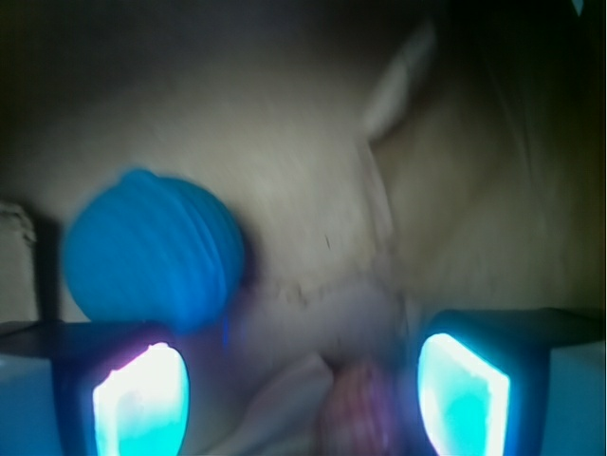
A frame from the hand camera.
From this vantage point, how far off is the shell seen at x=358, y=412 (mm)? 84 millimetres
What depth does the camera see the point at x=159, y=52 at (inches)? 4 inches
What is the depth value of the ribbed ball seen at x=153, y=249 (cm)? 7 centimetres
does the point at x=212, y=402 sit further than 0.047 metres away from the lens Yep
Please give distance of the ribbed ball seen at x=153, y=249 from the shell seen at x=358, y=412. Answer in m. 0.07 metres
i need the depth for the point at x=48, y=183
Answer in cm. 10 centimetres
